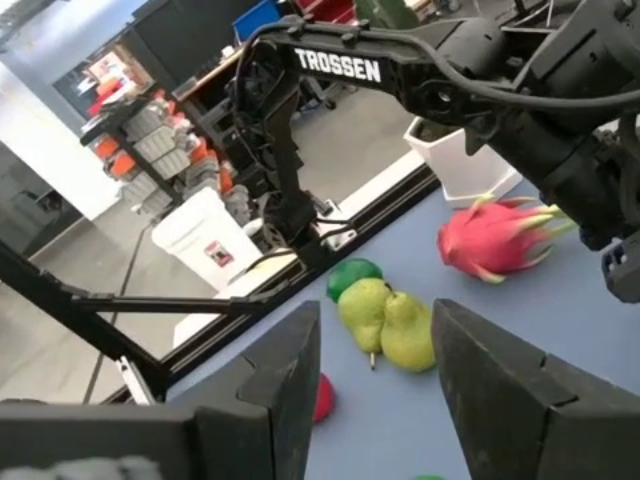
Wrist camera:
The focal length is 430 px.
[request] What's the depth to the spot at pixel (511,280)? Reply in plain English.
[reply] The spot at pixel (511,280) has a depth from the camera of 0.52 m.
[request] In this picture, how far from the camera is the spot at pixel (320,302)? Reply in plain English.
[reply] The estimated depth of the spot at pixel (320,302) from the camera is 0.71 m.
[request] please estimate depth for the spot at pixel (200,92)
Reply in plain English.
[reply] By my estimate, the spot at pixel (200,92) is 3.90 m from the camera.
